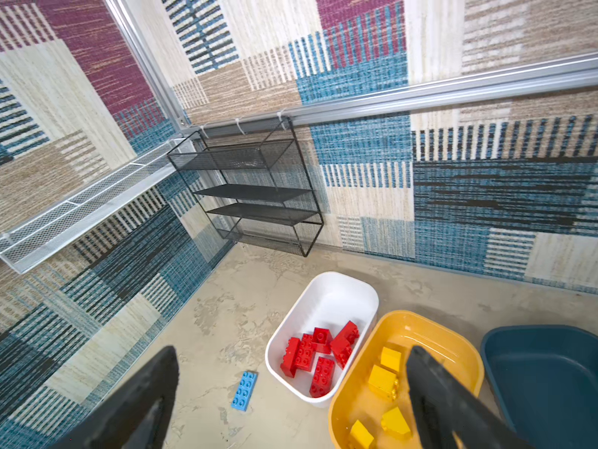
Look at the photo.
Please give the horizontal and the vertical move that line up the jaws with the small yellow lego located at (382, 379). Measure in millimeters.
You'd go 158 millimetres right and 334 millimetres down.
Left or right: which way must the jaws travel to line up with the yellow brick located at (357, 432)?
Confirmed: right.
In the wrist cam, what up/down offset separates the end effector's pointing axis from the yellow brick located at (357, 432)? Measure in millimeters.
Estimate: 365 millimetres down.
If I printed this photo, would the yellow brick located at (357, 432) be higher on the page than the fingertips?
No.
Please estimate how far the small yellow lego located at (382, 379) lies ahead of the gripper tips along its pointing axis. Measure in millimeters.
About 209 millimetres.
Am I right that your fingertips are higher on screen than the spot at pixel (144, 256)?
No.
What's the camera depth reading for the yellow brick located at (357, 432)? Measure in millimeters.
Approximately 393 millimetres.
